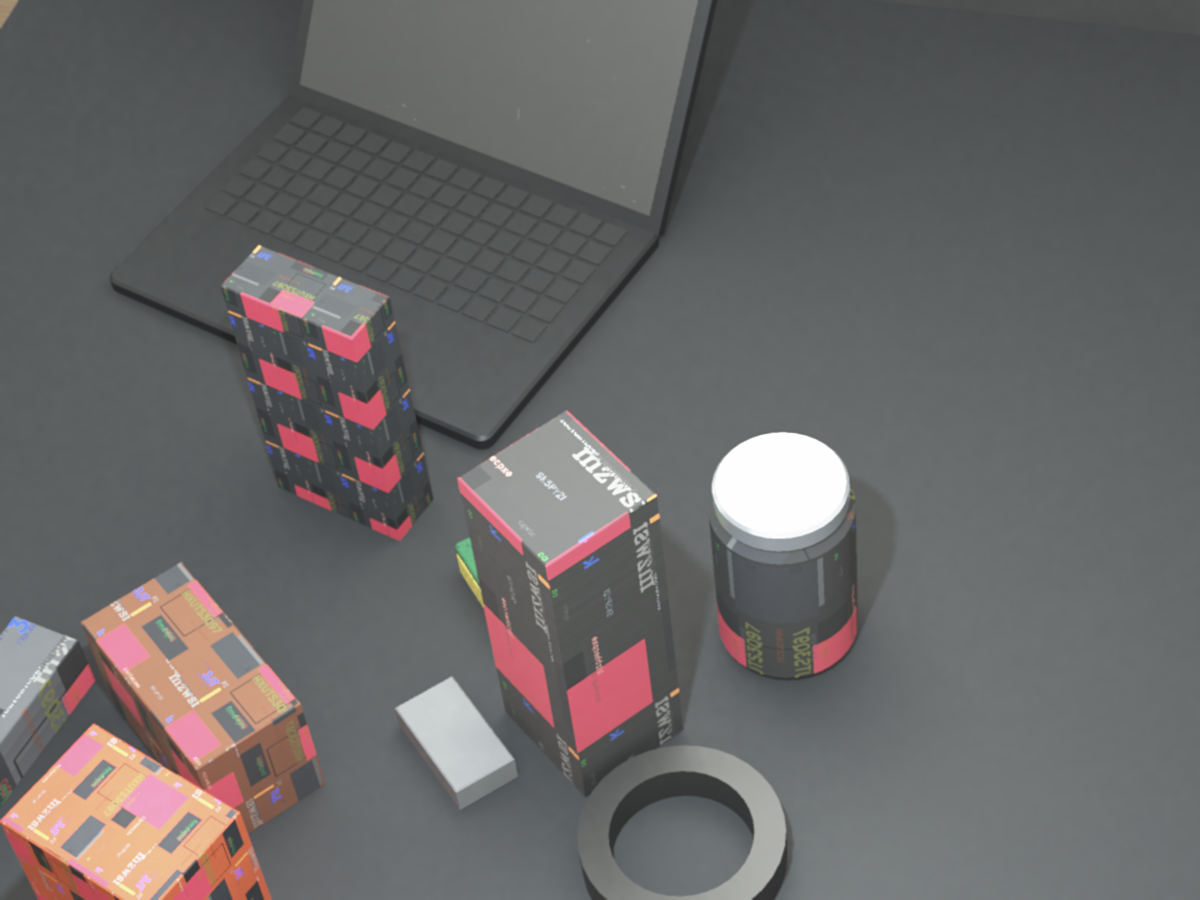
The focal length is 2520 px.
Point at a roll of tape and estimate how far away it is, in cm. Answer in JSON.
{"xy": [678, 780], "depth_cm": 134.0}
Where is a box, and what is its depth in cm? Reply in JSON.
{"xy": [330, 390], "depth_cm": 140.4}
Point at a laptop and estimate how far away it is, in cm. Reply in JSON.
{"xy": [454, 183], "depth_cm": 166.4}
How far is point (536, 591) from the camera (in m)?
1.237
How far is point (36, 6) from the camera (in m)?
1.847
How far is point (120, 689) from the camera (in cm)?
137.5
